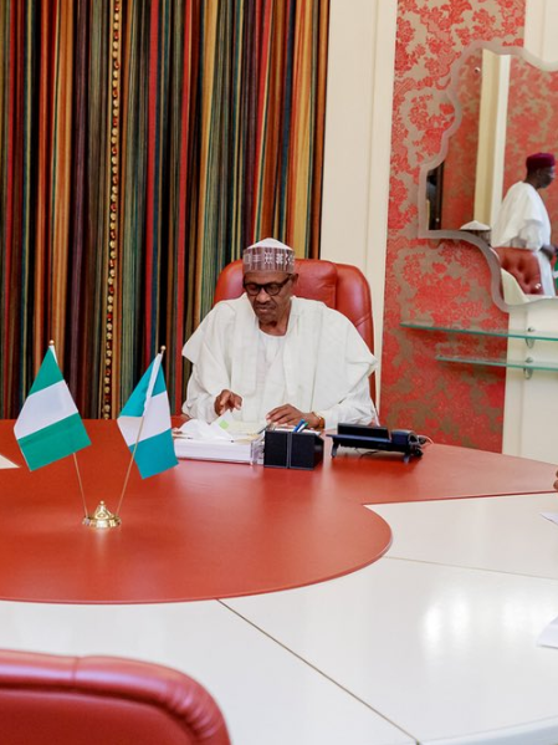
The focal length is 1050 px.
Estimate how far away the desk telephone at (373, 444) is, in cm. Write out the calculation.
Edges: (331, 437), (427, 443)
Real span across the view ≈ 24.6 cm
Span in pixels = √((427 - 331)² + (443 - 437)²) = 96 px
Distance = focal length · real span / span in pixels = 1050 · 24.6 / 96 = 269.1 cm
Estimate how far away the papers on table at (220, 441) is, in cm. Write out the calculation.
Edges: (173, 432), (257, 439)
Real span across the view ≈ 20.7 cm
Span in pixels = √((257 - 173)² + (439 - 432)²) = 84 px
Distance = focal length · real span / span in pixels = 1050 · 20.7 / 84 = 258.8 cm
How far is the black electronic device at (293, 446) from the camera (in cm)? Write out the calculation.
Edges: (262, 447), (323, 451)
Real span across the view ≈ 14.5 cm
Span in pixels = √((323 - 262)² + (451 - 447)²) = 61 px
Distance = focal length · real span / span in pixels = 1050 · 14.5 / 61 = 249.6 cm
